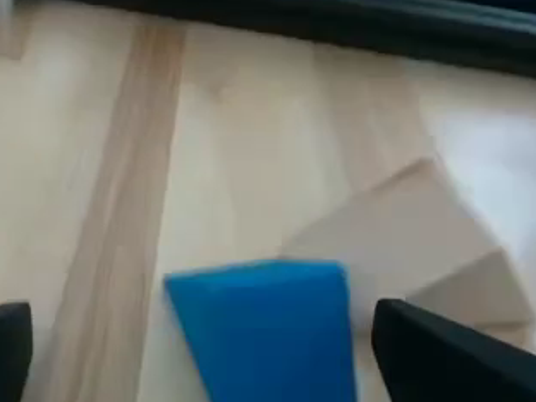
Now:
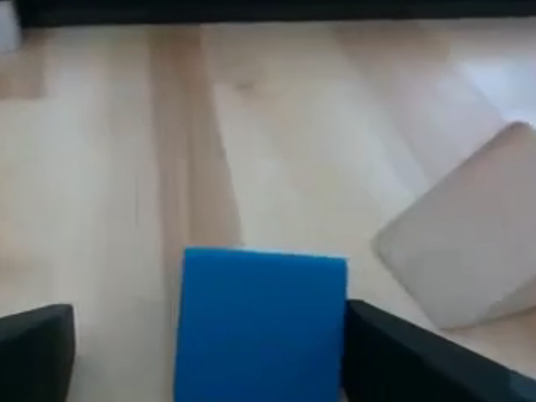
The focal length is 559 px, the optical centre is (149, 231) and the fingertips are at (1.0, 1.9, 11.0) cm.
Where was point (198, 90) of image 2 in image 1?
[168, 83]
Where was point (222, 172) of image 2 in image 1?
[163, 163]
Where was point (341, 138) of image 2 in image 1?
[286, 153]
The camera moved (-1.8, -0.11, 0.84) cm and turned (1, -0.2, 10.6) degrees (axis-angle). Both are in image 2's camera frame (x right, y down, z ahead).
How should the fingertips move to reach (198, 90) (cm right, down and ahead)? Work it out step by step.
Same point in image 1: (168, 83)
Lens distortion: small
Without the rotation = (168, 83) rotated by (-1, 0.2, -10.6) degrees = (143, 92)
Shift in x = 143 − 198 = -55 px
Pixels from centre = 143 − 149 = -6 px
Depth = (focal length × move right − pixels from centre × move ahead) / shift = (559 × (-1.8) − (-6) × 0.84) / (-55) = (-1006.2 − (-5.04)) / (-55) = -1001.16 / (-55) = 18.2 cm
Right of the camera = (x − centre x) × depth / focal length = (198 − 149) × 18.2 / 559 = 1.6 cm
Down from the camera = (y − centre y) × depth / focal length = (90 − 231) × 18.2 / 559 = -4.6 cm
Offset = (right, down, depth) − fingertips = (1.6, -4.6, 18.2) − (1.0, 1.9, 11.0) = (0.6, -6.5, 7.2) cm
Between the fingers? no
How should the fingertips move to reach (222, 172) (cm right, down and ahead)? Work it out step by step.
Same point in image 1: (163, 163)
Lens distortion: small
Without the rotation = (163, 163) rotated by (-1, 0.2, -10.6) degrees = (153, 171)
Shift in x = 153 − 222 = -69 px
Pixels from centre = 153 − 149 = 4 px
Depth = (focal length × move right − pixels from centre × move ahead) / shift = (559 × (-1.8) − 4 × 0.84) / (-69) = (-1006.2 − 3.36) / (-69) = -1009.56 / (-69) = 14.6 cm
Right of the camera = (x − centre x) × depth / focal length = (222 − 149) × 14.6 / 559 = 1.9 cm
Down from the camera = (y − centre y) × depth / focal length = (172 − 231) × 14.6 / 559 = -1.5 cm
Offset = (right, down, depth) − fingertips = (1.9, -1.5, 14.6) − (1.0, 1.9, 11.0) = (0.9, -3.4, 3.6) cm
Between the fingers? no
